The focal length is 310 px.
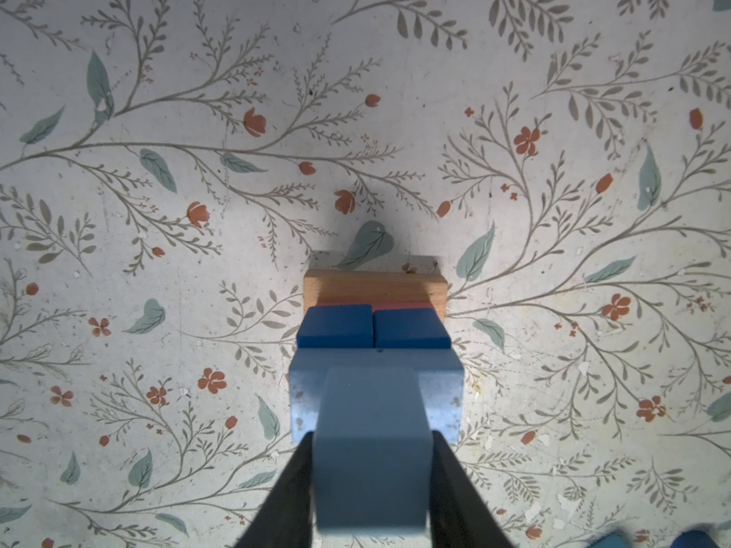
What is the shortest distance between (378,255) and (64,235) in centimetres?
16.8

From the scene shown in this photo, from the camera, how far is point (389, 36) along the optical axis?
5.64 inches

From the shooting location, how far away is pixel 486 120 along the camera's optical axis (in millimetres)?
152

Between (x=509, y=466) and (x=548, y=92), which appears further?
(x=509, y=466)

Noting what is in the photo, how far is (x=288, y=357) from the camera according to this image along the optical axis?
0.611 feet

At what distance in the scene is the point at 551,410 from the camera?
0.642 feet

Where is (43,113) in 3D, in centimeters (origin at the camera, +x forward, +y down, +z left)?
(15.2, -7.3, 15.6)

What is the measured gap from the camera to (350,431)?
0.252ft

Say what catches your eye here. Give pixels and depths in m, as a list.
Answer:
- top cube [371, 474]: 0.077 m

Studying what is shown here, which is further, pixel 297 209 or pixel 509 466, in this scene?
pixel 509 466

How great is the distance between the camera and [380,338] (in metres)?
0.119

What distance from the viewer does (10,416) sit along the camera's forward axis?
19.6cm

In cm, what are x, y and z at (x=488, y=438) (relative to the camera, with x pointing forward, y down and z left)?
(20.1, 10.1, -8.1)

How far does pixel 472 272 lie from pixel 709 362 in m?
0.163

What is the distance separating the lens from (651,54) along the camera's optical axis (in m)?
0.144

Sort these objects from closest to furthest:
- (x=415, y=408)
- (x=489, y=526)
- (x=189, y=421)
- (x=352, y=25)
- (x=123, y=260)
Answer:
(x=489, y=526)
(x=415, y=408)
(x=352, y=25)
(x=123, y=260)
(x=189, y=421)

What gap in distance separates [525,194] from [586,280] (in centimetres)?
6.1

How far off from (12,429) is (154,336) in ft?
0.380
